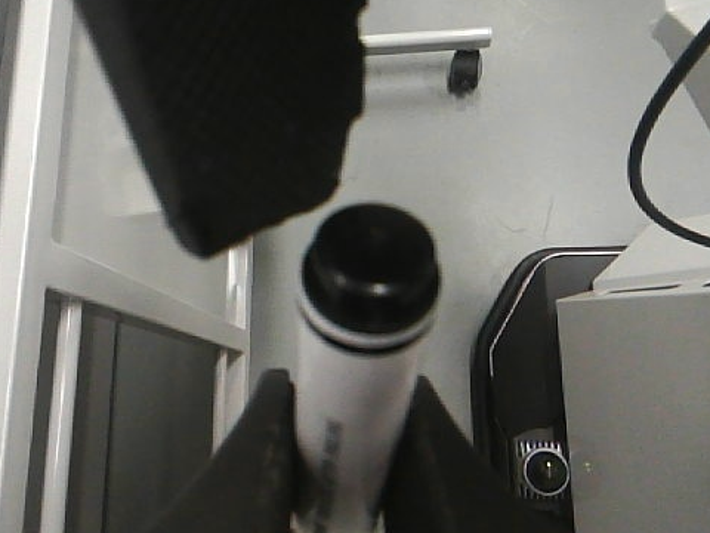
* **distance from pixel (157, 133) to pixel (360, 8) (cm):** 2
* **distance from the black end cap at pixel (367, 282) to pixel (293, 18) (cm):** 3
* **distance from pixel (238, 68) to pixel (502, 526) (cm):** 5
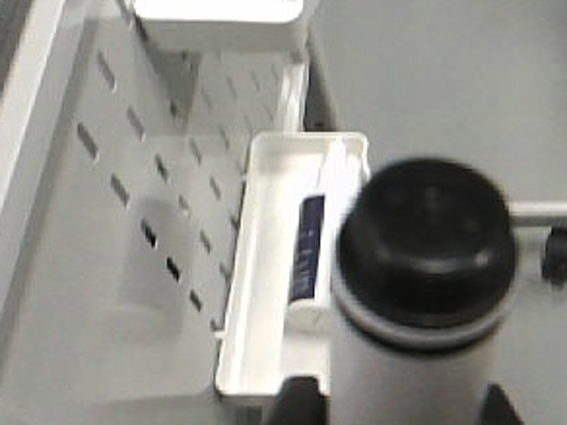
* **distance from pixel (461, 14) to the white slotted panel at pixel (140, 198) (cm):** 91
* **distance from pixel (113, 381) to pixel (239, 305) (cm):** 19
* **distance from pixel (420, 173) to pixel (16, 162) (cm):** 28
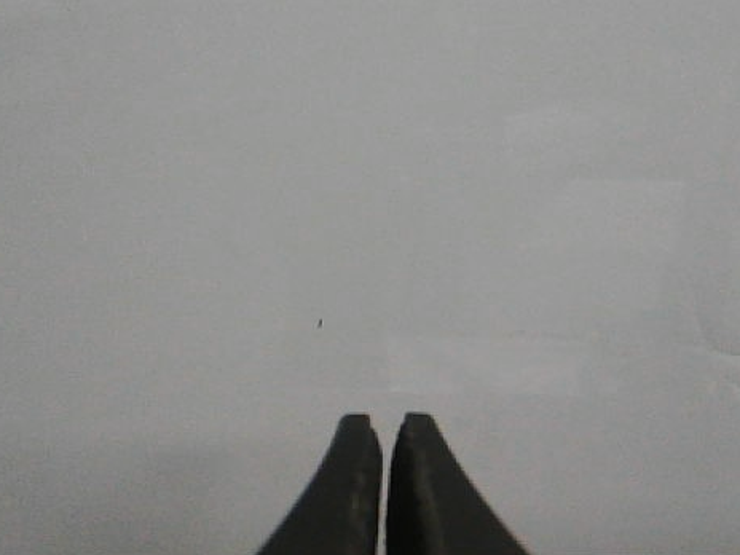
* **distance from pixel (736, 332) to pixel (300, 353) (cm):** 14
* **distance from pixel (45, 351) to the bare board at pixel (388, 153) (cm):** 12
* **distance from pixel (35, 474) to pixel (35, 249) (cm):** 8
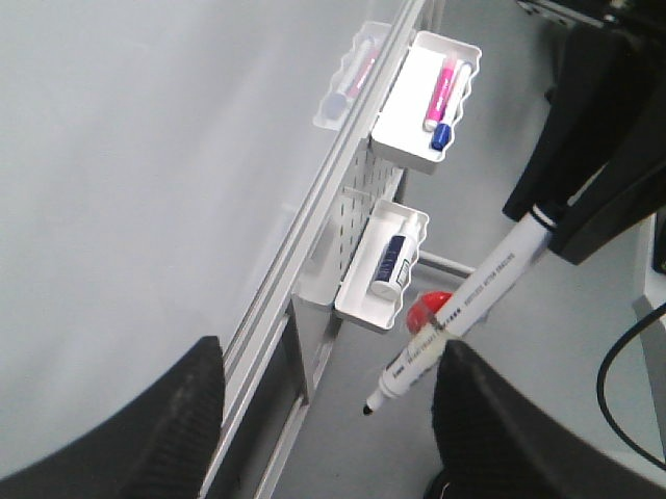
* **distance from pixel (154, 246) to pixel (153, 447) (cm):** 17
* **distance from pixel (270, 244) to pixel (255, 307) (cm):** 4
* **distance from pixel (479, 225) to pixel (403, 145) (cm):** 76
